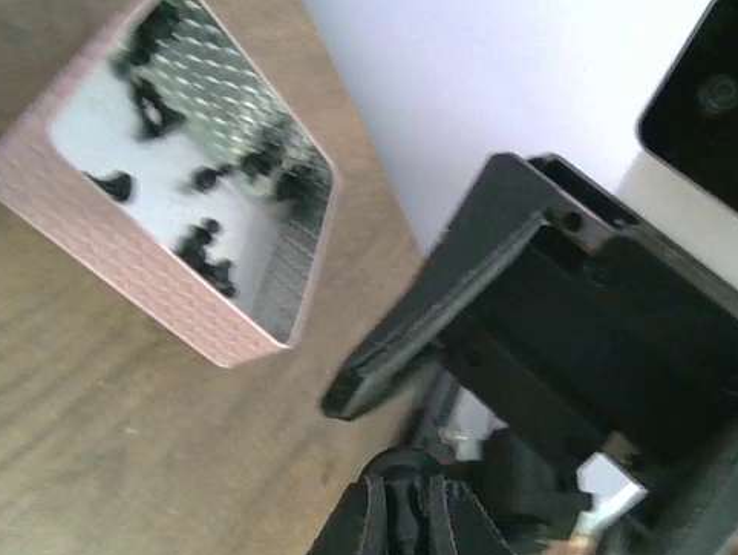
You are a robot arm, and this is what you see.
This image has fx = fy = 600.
**Question:** Pixel <631, 134> — depth?
**Answer:** about 0.604 m

**Question:** What's the depth to pixel <443, 535>?
**Answer:** about 0.072 m

**Question:** How far from pixel <241, 250> is pixel <631, 134>?
**Answer:** about 0.423 m

